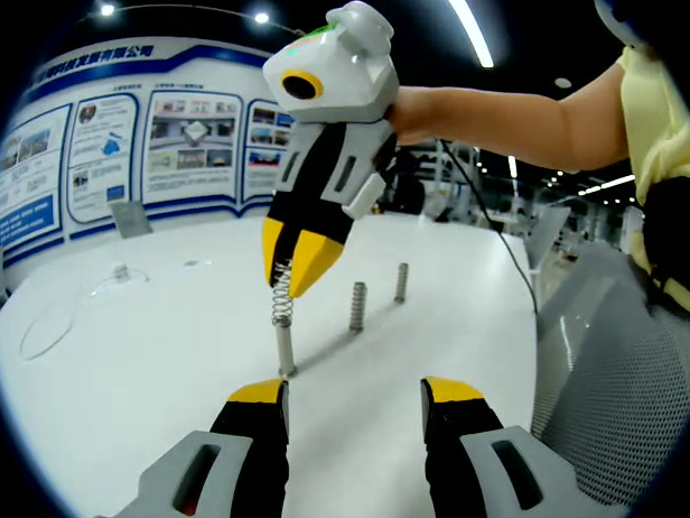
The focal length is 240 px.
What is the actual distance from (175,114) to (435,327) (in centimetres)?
234.0

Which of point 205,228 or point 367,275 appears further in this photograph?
point 205,228

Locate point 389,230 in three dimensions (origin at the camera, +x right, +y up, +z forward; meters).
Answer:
(0.179, 0.117, 0.947)

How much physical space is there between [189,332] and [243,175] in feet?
7.264

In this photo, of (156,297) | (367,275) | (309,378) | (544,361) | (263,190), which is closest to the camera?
(309,378)

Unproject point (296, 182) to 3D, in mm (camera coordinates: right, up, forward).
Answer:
(-34, 54, 160)

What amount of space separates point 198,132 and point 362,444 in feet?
7.667

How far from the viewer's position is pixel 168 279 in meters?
0.351

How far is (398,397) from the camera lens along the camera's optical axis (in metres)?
0.169

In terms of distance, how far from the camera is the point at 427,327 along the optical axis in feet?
0.901

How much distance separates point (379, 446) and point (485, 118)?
286 millimetres

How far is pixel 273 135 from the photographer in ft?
7.096

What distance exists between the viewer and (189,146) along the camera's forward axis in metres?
1.580

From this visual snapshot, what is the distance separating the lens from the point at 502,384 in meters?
0.171

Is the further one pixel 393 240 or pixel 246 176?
pixel 246 176

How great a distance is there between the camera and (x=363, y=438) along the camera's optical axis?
0.130m

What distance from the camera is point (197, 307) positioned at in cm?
27.7
